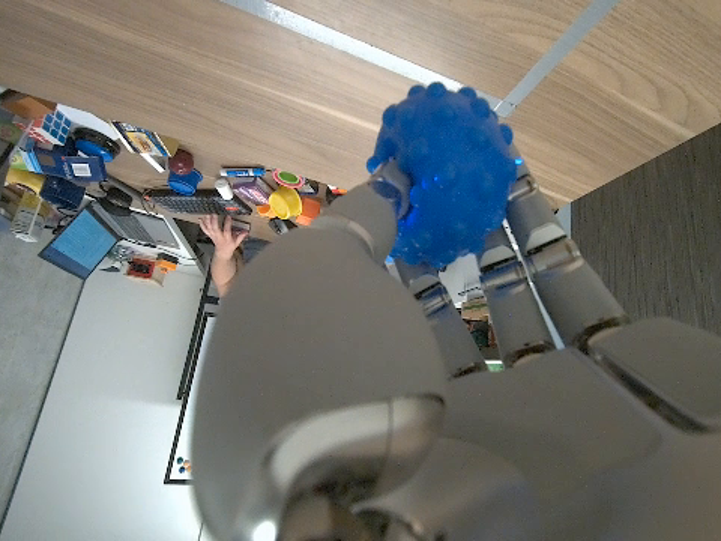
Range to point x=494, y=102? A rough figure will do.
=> Roughly 39 cm from the viewpoint.
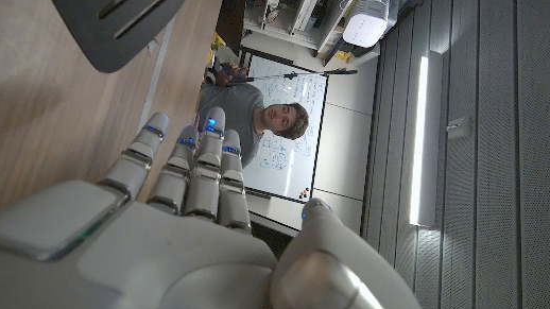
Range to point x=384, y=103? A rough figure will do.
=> Roughly 291 cm from the viewpoint.
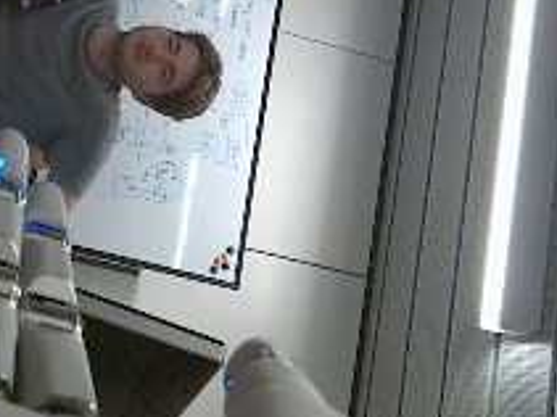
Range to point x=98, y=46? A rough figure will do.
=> Roughly 135 cm from the viewpoint.
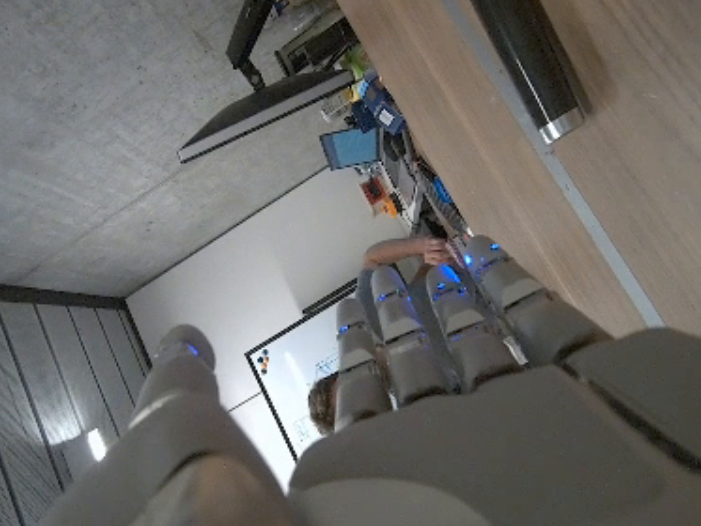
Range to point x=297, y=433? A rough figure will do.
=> Roughly 221 cm from the viewpoint.
